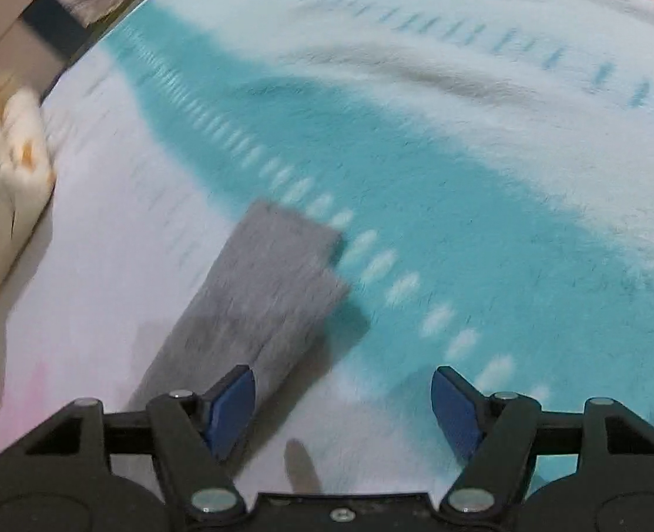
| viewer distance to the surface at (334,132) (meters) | 0.220 |
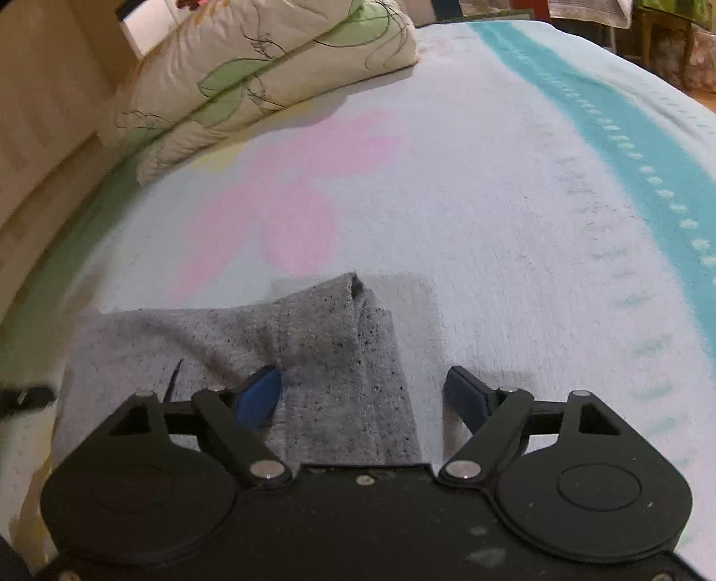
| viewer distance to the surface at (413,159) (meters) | 0.282 |
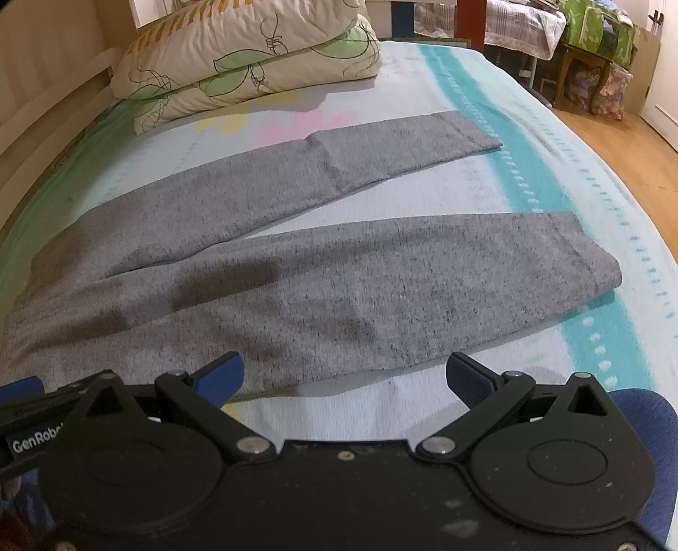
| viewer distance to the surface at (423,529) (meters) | 0.036 |
